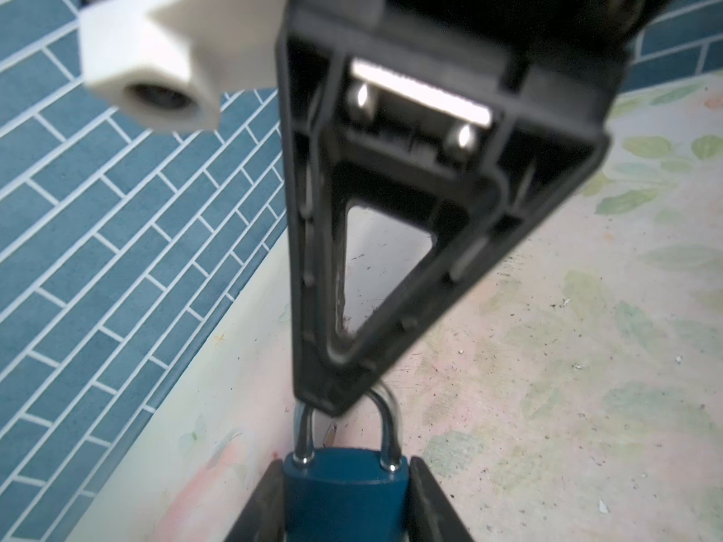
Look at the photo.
Kindly provide the distance between pixel <657, 431> and pixel <23, 523>. In cm, please.
=> 68
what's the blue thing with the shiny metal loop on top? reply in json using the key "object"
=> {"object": "padlock"}
Checking: how far is pixel <220, 462> from the blue padlock seen at <345, 492>? In cm, please.
=> 34
Determine whether the blue padlock seen at <345, 492> is positioned farther from the camera than pixel <34, 418>.
=> no
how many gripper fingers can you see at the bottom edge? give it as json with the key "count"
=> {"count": 2}
Camera distance of pixel <23, 523>? In cm, please.
=> 34
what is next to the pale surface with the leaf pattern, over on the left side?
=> a wall of blue brick-shaped tiles is next to it.
